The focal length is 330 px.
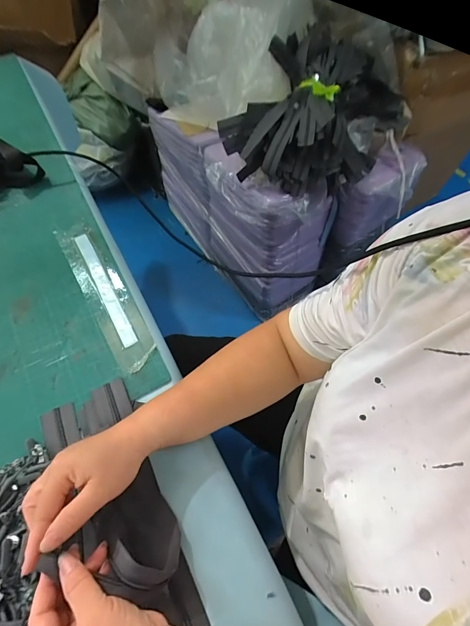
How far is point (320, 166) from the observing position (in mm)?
871

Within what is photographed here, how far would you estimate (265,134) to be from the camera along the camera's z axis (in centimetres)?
83.3

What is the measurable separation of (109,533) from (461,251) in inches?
16.19

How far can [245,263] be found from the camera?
1.12 m

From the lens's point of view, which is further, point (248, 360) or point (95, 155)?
point (95, 155)

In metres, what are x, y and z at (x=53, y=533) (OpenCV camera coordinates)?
(-0.153, 0.186, 0.278)

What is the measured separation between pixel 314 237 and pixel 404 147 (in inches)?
14.56

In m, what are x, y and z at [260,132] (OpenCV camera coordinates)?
(0.064, -0.458, 0.838)

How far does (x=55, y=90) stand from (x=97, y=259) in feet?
2.45

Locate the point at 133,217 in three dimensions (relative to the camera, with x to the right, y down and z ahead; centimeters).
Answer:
(-42.4, -39.7, 137.8)

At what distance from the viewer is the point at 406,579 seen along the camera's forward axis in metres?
0.22

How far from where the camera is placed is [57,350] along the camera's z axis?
1.442 ft

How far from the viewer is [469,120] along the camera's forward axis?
3.567 feet

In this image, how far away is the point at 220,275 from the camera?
4.358 feet

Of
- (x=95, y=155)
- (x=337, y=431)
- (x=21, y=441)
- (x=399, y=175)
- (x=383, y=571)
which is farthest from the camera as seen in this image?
(x=95, y=155)

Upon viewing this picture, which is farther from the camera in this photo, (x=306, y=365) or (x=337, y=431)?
(x=306, y=365)

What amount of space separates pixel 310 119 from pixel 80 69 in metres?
1.04

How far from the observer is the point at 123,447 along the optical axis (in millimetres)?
312

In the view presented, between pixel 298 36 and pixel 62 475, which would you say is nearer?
pixel 62 475

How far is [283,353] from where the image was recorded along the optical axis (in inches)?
15.49

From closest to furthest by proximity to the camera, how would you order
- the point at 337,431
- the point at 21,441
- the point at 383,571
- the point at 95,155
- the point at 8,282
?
the point at 383,571 < the point at 337,431 < the point at 21,441 < the point at 8,282 < the point at 95,155

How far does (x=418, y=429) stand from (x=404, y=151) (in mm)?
1029

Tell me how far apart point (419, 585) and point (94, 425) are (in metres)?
0.34
